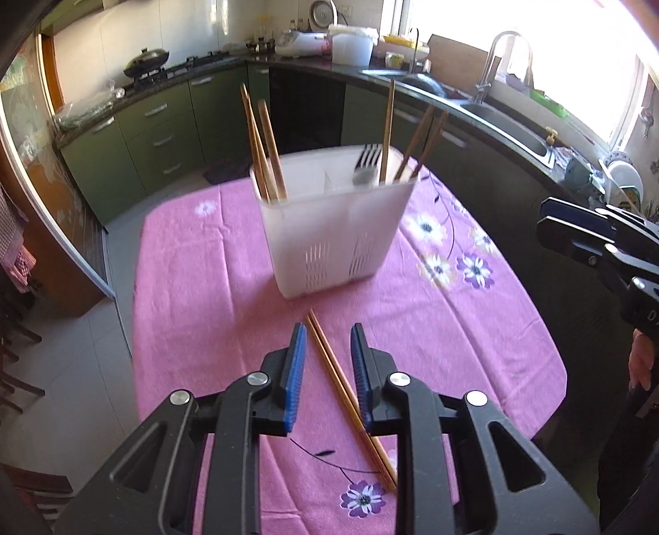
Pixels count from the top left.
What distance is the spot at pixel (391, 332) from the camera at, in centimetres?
28.9 cm from the camera.
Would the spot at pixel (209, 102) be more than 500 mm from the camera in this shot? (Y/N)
Y
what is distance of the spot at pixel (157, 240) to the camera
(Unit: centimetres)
That's 35.0 cm.
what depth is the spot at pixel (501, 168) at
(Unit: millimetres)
I'd estimate 560 mm.
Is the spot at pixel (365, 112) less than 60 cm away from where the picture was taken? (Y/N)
N
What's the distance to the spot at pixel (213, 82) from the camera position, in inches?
Estimated at 43.9 in.
